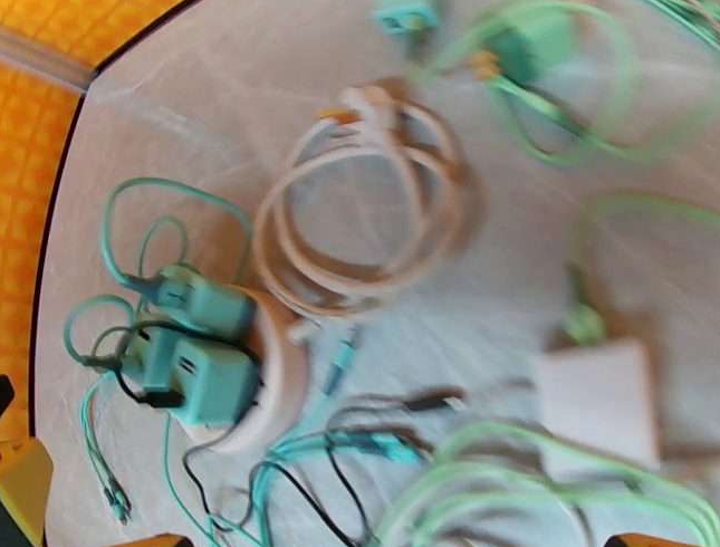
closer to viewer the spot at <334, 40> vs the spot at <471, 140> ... spot at <471, 140>
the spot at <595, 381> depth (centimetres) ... 16.7
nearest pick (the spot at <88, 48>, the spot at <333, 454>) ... spot at <333, 454>
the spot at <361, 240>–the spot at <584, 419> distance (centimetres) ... 15.5
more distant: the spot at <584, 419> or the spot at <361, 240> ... spot at <361, 240>
